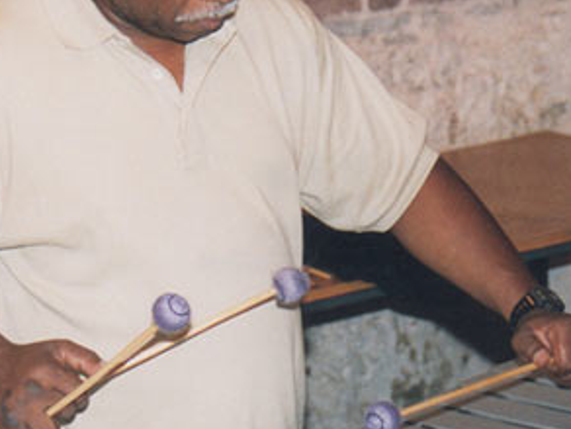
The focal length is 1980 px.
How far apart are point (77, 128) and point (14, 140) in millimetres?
84

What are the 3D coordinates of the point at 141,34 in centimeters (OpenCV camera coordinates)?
(-19, -24, 271)

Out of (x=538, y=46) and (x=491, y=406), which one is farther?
(x=538, y=46)

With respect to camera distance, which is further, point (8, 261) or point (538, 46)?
point (538, 46)

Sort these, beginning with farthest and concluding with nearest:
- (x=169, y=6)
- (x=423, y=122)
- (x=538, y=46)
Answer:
(x=538, y=46)
(x=423, y=122)
(x=169, y=6)

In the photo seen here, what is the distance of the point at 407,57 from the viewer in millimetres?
4867

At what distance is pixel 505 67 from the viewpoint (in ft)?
16.6

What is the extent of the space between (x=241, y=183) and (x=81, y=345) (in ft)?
1.25

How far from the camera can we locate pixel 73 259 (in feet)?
8.73

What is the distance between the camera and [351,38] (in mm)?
4762

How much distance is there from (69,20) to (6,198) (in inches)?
10.0

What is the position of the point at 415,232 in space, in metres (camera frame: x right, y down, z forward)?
(0.20, 0.03, 3.00)

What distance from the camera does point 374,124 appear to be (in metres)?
2.95

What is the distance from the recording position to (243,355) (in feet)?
9.04

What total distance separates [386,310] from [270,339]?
2.18m

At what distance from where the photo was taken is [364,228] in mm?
3036

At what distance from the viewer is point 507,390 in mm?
2963

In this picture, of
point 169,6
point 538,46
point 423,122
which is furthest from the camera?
point 538,46

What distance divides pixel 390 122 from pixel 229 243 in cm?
38

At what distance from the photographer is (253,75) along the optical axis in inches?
109

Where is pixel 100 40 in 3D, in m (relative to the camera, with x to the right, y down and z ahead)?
(-0.25, -0.23, 2.68)

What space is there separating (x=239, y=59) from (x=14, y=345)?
1.82 ft

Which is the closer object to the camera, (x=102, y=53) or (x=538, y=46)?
(x=102, y=53)
